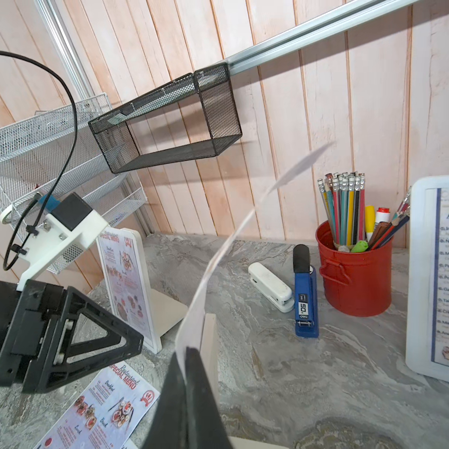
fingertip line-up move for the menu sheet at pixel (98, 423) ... Left: 14.4 cm; down: 36.1 cm.
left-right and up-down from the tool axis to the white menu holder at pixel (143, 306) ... Left: 8.3 cm; down: 24.2 cm.
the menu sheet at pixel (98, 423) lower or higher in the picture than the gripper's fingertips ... Lower.
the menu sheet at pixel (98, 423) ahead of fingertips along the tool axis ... 16.1 cm.
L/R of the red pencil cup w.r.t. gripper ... Right.
